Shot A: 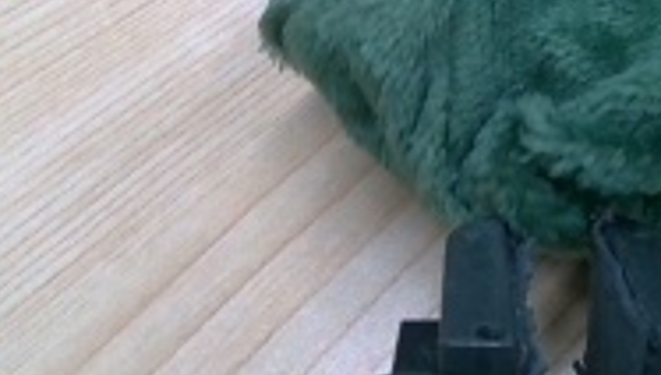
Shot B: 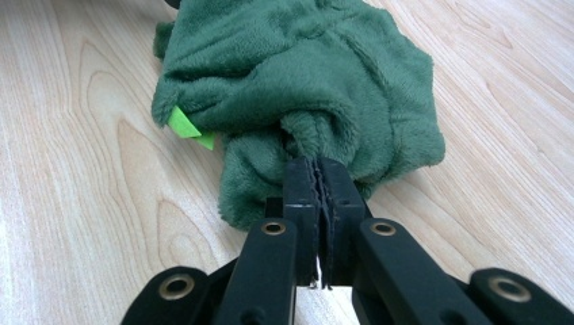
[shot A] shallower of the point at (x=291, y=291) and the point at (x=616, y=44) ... The point at (x=616, y=44).
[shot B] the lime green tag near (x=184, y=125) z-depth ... 128 millimeters.
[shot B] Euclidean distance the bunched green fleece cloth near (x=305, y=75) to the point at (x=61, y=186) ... 131 millimeters.
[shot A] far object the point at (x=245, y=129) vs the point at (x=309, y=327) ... The point at (x=245, y=129).
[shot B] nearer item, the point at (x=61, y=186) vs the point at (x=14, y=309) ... The point at (x=14, y=309).
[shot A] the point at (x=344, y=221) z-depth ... 141 millimeters.
